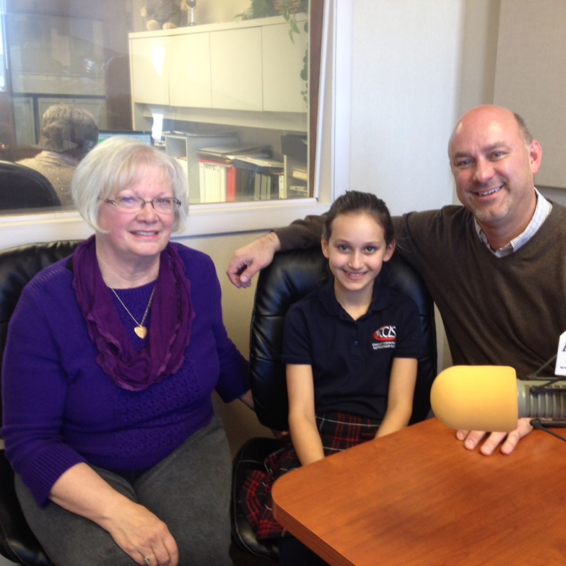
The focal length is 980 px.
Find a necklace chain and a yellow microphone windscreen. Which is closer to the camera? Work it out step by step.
Necklace chain: at (139, 325), depth ≈ 179.5 cm
Yellow microphone windscreen: at (476, 397), depth ≈ 111.7 cm
Depths: 111.7 < 179.5
Closer: yellow microphone windscreen
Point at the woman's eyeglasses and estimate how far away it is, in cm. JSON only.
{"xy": [141, 203], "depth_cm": 176.0}
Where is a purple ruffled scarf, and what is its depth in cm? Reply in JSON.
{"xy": [115, 332], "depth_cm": 173.2}
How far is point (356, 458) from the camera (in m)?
1.47
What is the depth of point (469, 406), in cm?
111.8
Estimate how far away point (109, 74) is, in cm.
217.1
